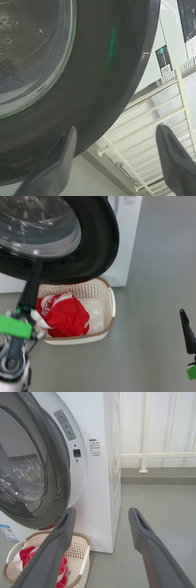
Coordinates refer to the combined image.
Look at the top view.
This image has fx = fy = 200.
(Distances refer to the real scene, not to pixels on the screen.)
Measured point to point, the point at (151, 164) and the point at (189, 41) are two hundred fifty-two centimetres apart.
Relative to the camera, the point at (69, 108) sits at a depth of thirty-five centimetres.
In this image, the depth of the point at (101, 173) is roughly two hundred twelve centimetres.
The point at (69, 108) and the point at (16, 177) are fourteen centimetres apart.
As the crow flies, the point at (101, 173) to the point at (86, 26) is two hundred five centimetres.
